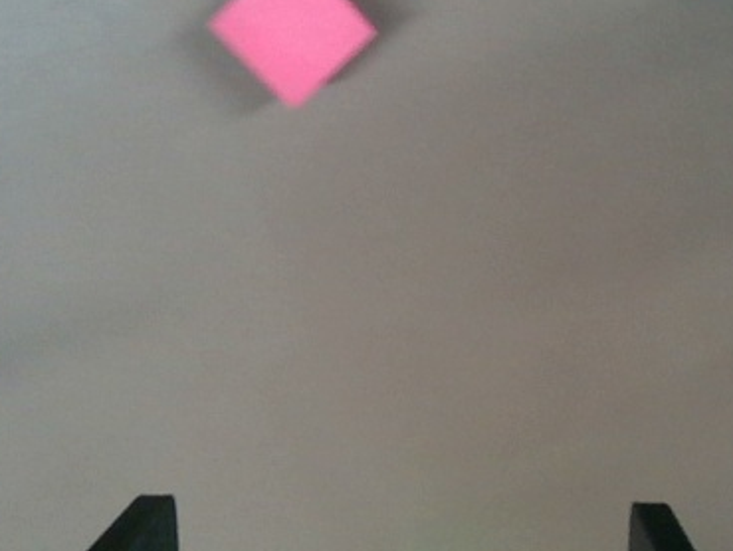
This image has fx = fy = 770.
fingertip-to-pink cube @ [294, 28] lateral offset: left 7.1 centimeters
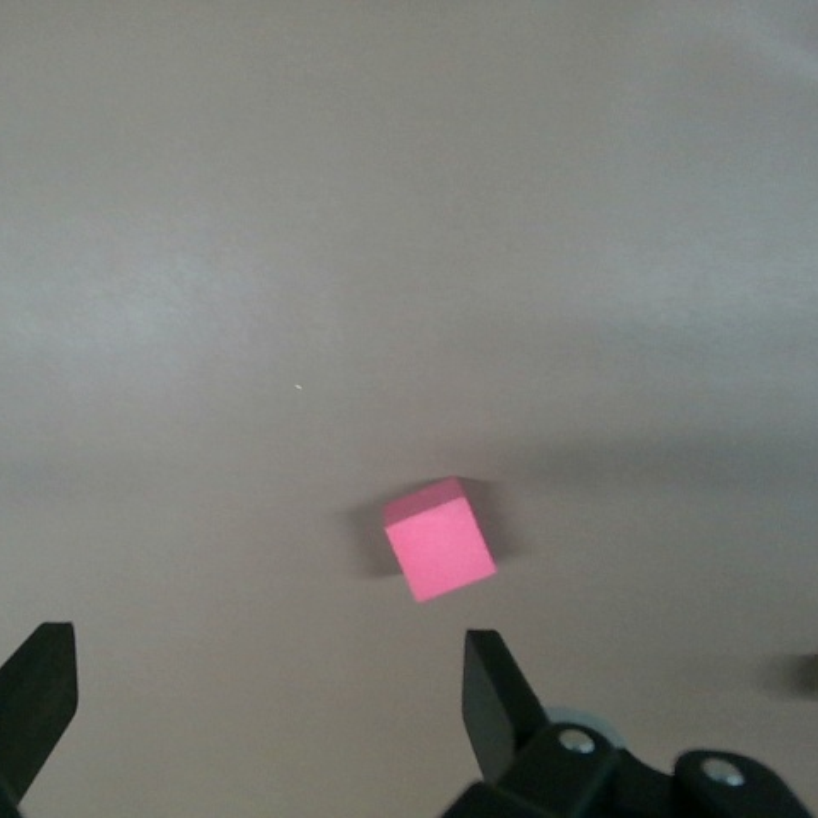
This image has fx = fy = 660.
fingertip-to-pink cube @ [433, 532] lateral offset: right 9.3 centimeters
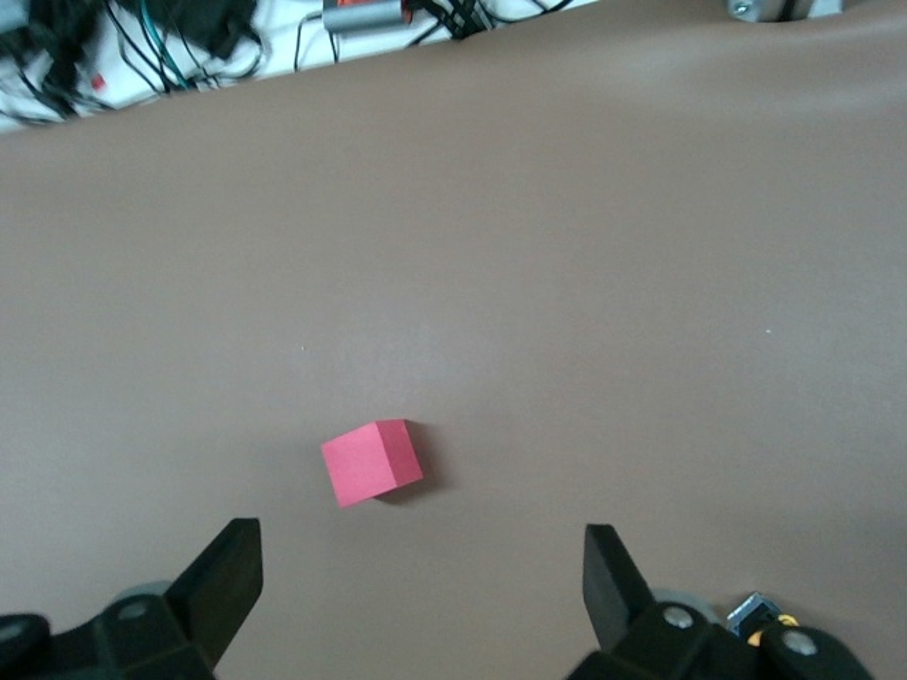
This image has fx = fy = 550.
fingertip-to-pink cube @ [370, 461] lateral offset: left 6.5 centimeters
